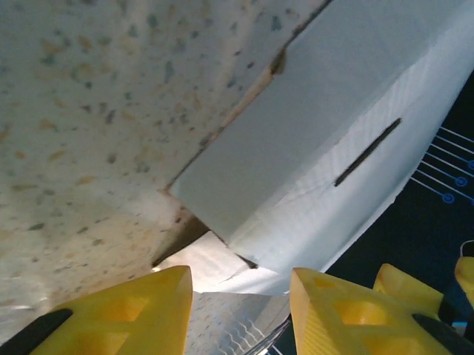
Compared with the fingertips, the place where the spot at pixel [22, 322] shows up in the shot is lower.
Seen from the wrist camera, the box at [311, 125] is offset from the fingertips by 0.8 inches to the right.
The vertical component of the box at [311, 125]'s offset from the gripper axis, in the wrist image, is 1.9 inches up.
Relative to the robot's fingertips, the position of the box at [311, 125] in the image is higher.
